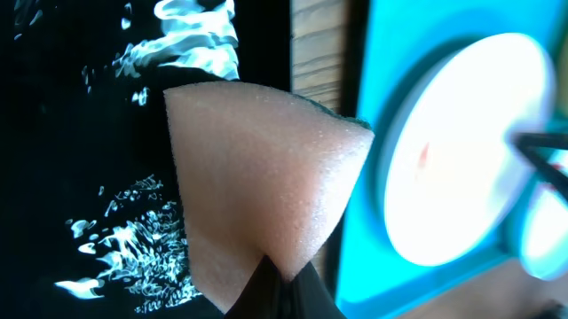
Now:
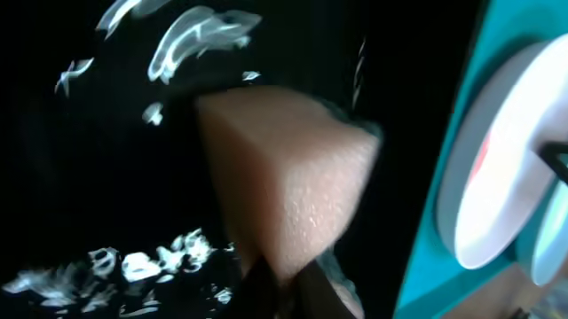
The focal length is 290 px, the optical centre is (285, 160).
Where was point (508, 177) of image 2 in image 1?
[473, 173]
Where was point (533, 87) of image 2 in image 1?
[478, 84]
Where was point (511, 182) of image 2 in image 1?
[480, 177]
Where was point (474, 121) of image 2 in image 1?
[394, 129]
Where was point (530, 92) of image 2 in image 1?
[476, 89]
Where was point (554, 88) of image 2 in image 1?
[507, 81]
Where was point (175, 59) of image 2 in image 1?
moved
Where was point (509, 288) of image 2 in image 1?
[520, 280]
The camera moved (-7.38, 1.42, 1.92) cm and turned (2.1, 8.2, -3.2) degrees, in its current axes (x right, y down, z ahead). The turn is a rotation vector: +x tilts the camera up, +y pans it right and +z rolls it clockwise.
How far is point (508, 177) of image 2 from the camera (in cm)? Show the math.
In image 1: (473, 173)
Lens distortion: small
Without the rotation = (473, 173) rotated by (-2.1, -8.2, 3.2) degrees = (418, 191)
Parallax in x = 418 − 508 = -90 px
Pixels from centre = 418 − 285 = 133 px
Depth = (focal length × move right − pixels from centre × move ahead) ÷ parallax = (290 × (-7.38) − 133 × 1.92) ÷ (-90) = (-2140.2 − 255.36) ÷ (-90) = -2395.56 ÷ (-90) = 26.6 cm
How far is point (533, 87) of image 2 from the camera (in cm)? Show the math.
In image 1: (478, 84)
Lens distortion: small
Without the rotation = (478, 84) rotated by (-2.1, -8.2, 3.2) degrees = (425, 110)
Parallax in x = 425 − 533 = -108 px
Pixels from centre = 425 − 285 = 140 px
Depth = (focal length × move right − pixels from centre × move ahead) ÷ parallax = (290 × (-7.38) − 140 × 1.92) ÷ (-108) = (-2140.2 − 268.8) ÷ (-108) = -2409 ÷ (-108) = 22.3 cm
